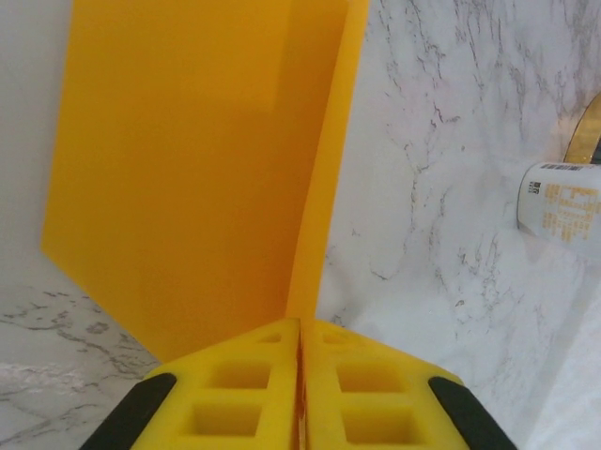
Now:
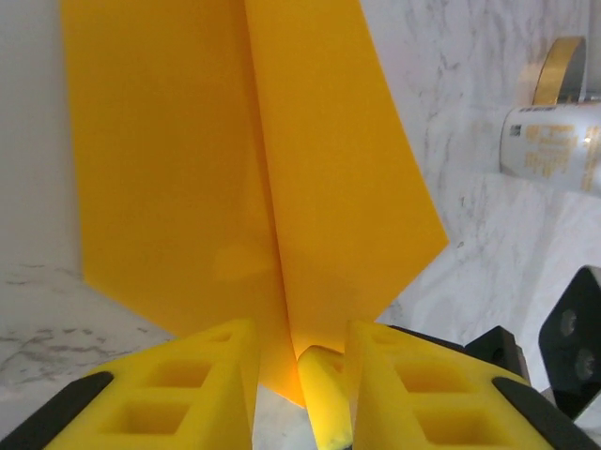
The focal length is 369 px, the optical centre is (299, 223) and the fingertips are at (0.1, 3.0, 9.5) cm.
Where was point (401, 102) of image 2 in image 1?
[379, 155]
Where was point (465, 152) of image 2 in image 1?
[467, 206]
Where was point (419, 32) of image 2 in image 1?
[405, 84]
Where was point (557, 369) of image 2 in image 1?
out of view
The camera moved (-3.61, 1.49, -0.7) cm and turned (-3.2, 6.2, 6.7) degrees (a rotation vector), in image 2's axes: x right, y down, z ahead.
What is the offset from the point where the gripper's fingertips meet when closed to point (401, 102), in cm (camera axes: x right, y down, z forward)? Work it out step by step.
In image 1: (379, 155)
Lens distortion: small
With the camera's turn undone = (379, 155) rotated by (3.2, -6.2, -6.7) degrees = (329, 128)
Shift in x = 329 − 401 = -72 px
Pixels from centre = 329 − 299 = 30 px
Depth = (focal length × move right − pixels from centre × move ahead) / shift = (369 × (-3.61) − 30 × (-0.7)) / (-72) = (-1332.09 − (-21)) / (-72) = -1311.09 / (-72) = 18.2 cm
Right of the camera = (x − centre x) × depth / focal length = (401 − 299) × 18.2 / 369 = 5.0 cm
Down from the camera = (y − centre y) × depth / focal length = (102 − 223) × 18.2 / 369 = -6.0 cm
Offset = (right, down, depth) − fingertips = (5.0, -6.0, 18.2) − (0.1, 3.0, 9.5) = (4.9, -9.0, 8.7) cm
Between the fingers? no
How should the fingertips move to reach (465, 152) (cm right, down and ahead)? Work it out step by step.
In image 1: (467, 206)
Lens distortion: small
With the camera's turn undone = (467, 206) rotated by (3.2, -6.2, -6.7) degrees = (418, 170)
Shift in x = 418 − 465 = -47 px
Pixels from centre = 418 − 299 = 119 px
Depth = (focal length × move right − pixels from centre × move ahead) / shift = (369 × (-3.61) − 119 × (-0.7)) / (-47) = (-1332.09 − (-83.3)) / (-47) = -1248.79 / (-47) = 26.6 cm
Right of the camera ≈ 12.1 cm
Down from the camera ≈ -5.2 cm
Offset = (right, down, depth) − fingertips = (12.1, -5.2, 26.6) − (0.1, 3.0, 9.5) = (12.0, -8.2, 17.1) cm
Between the fingers? no
